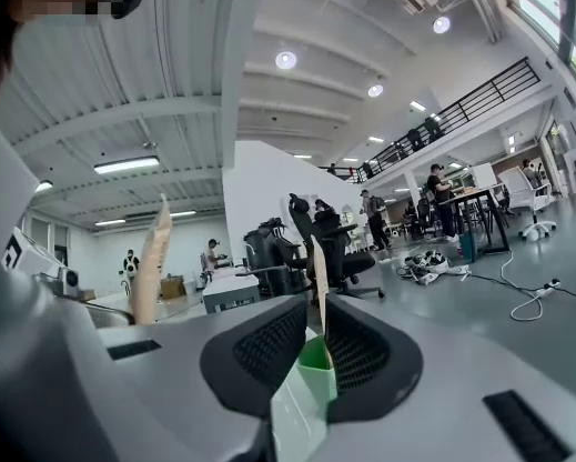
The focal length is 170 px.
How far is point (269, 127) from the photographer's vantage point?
20.700ft

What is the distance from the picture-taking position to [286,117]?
19.268ft

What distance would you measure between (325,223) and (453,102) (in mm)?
5562

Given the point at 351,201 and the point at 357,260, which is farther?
the point at 351,201

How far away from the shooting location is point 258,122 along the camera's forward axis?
595.9 cm

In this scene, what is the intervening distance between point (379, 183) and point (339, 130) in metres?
3.578

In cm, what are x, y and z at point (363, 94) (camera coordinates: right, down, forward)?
(288.4, -545.4, 501.6)

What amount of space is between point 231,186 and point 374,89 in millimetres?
5054

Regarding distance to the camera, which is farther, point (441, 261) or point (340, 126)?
point (340, 126)

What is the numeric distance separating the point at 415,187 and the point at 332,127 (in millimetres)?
4664

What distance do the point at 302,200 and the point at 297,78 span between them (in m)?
5.379

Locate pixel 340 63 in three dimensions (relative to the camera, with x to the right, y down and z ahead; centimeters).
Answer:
(152.4, -547.9, 378.9)

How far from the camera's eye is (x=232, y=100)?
1546 millimetres

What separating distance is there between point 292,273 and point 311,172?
9.310 feet

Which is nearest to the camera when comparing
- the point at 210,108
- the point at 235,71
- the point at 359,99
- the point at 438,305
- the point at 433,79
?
the point at 438,305

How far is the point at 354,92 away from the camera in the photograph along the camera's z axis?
484.4 centimetres

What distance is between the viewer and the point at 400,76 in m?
3.631

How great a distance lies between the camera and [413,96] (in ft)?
11.875

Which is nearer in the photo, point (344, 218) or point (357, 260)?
point (357, 260)

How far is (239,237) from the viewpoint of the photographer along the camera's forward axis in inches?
124.78

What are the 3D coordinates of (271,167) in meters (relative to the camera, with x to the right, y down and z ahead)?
(-0.424, -1.514, 3.855)

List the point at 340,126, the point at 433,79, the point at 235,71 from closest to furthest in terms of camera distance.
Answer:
the point at 235,71
the point at 433,79
the point at 340,126

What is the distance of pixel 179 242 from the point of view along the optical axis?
16.793ft
